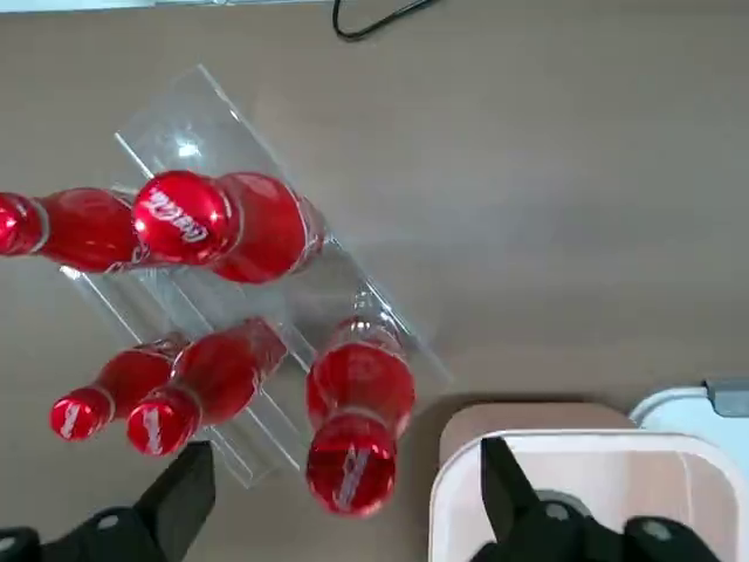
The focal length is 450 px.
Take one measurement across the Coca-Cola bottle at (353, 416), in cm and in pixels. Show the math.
Physical span ≈ 4.1 cm
Edge pixels: (309, 416), (409, 416)
Apparent span = 409 - 309 = 100 px
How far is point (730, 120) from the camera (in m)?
0.445
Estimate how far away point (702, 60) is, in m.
0.440
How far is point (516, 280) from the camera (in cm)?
46.2
